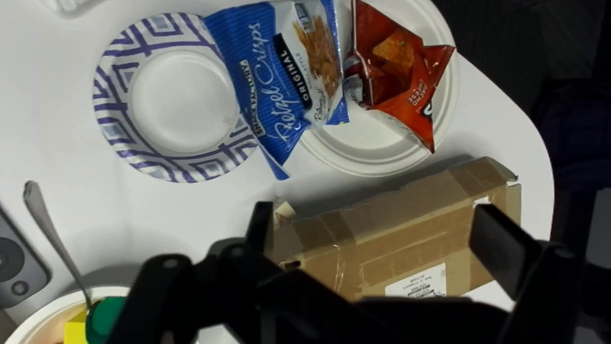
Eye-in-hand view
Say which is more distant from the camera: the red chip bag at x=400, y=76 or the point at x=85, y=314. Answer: red chip bag at x=400, y=76
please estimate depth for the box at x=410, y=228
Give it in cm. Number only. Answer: 36.2
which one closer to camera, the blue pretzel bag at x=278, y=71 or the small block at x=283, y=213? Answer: blue pretzel bag
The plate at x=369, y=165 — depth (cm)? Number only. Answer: 41.0
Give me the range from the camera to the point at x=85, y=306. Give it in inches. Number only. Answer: 12.1
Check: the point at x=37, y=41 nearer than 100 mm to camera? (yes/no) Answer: no
